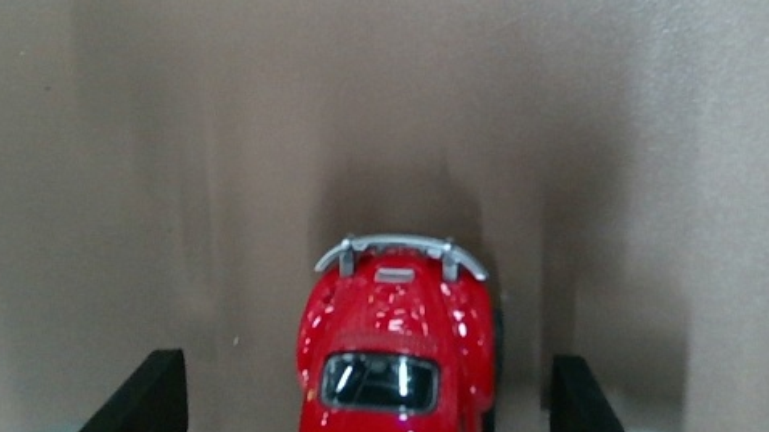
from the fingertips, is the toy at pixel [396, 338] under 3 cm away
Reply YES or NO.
NO.

